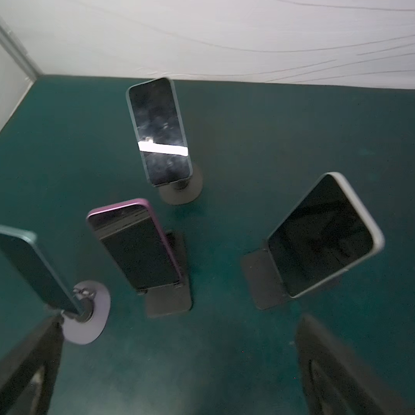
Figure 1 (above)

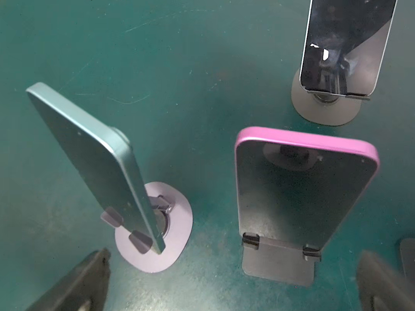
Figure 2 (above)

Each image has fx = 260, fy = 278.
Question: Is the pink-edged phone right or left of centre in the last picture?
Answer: right

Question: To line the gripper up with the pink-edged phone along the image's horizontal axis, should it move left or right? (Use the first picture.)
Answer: left

